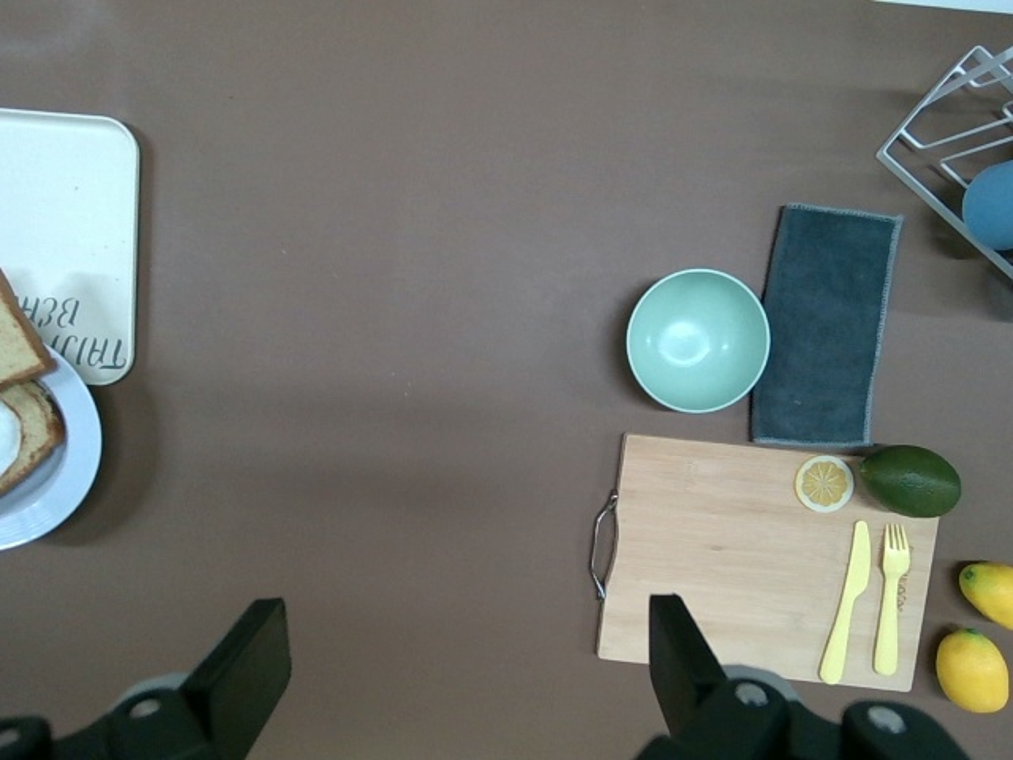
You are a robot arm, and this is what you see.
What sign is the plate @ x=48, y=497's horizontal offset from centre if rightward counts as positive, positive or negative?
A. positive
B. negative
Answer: B
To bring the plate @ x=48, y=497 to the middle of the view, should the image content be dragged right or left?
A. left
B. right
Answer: B
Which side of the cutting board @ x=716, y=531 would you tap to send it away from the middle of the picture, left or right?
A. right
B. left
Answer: B
